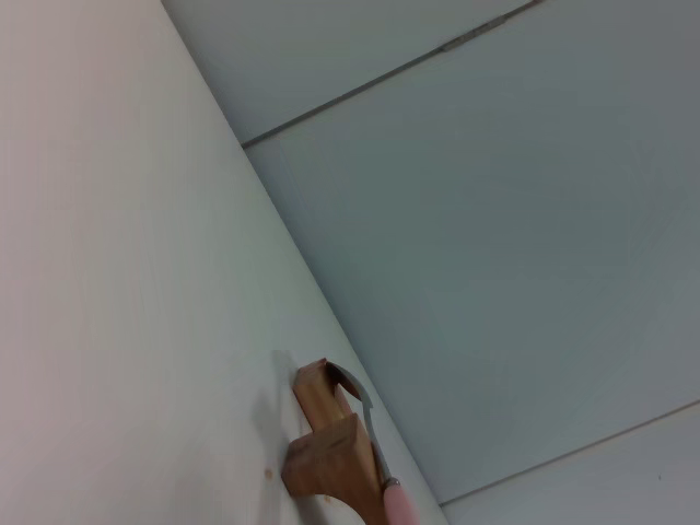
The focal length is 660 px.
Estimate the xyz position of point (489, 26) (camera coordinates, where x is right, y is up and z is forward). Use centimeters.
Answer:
(10.5, 17.1, 48.0)

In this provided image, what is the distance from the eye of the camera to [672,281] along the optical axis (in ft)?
1.866

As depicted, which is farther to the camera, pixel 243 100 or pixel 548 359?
pixel 548 359

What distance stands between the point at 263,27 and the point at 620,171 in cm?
29.5

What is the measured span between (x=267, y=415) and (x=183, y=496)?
9.3 centimetres

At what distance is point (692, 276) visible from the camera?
56.8cm

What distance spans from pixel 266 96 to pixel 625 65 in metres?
0.266

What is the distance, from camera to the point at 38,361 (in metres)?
0.133

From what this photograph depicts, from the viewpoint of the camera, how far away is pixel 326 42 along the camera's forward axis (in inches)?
18.76

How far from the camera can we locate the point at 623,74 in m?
0.501

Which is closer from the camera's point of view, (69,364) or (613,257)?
(69,364)

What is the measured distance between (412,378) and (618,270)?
196 mm

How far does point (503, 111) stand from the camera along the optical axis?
1.654 ft

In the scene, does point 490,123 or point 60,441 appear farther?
point 490,123

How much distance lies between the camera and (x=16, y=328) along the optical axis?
0.131m

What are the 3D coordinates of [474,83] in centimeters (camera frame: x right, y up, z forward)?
(9.7, 13.5, 49.5)

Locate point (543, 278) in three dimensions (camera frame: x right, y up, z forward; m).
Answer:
(0.168, -0.011, 0.560)

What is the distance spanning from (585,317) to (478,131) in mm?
193

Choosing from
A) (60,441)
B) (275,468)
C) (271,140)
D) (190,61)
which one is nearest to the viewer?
(60,441)

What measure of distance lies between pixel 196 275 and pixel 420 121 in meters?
0.298

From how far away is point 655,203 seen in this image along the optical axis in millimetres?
541

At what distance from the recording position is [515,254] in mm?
550

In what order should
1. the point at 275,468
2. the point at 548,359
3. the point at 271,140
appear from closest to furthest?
the point at 275,468, the point at 271,140, the point at 548,359
